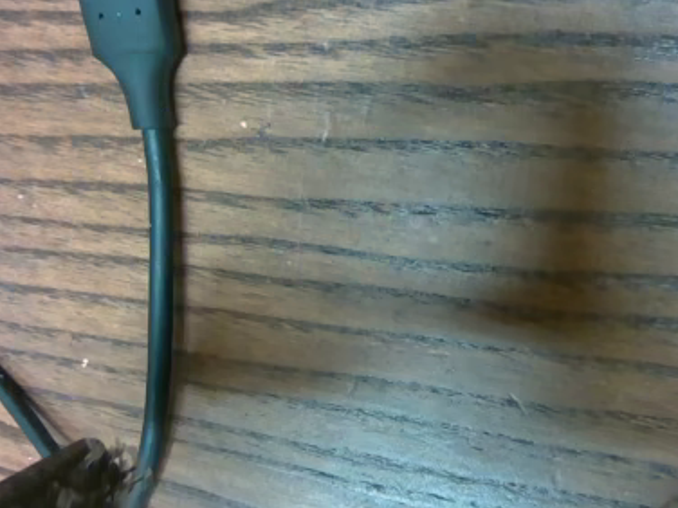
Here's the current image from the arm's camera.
camera to point <130, 254> distance pls
Answer in millimeters. 115 millimeters
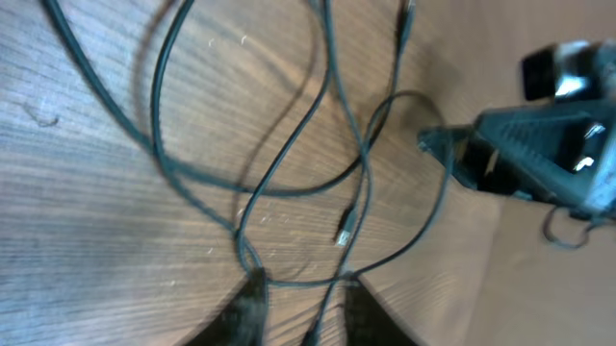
camera to point <227, 204> distance pls
Answer in millimeters. 175 millimeters
